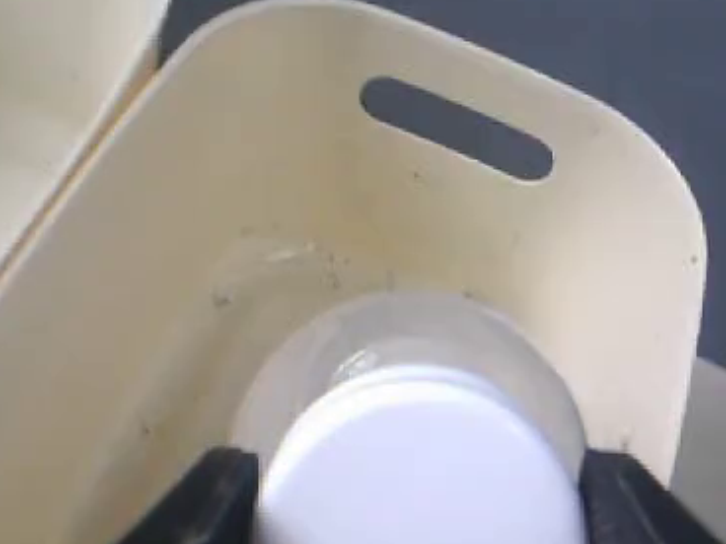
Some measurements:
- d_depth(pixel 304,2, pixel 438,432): 0.219 m
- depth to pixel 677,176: 0.305 m
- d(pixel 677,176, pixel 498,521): 0.226 m
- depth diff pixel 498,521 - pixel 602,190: -0.228 m
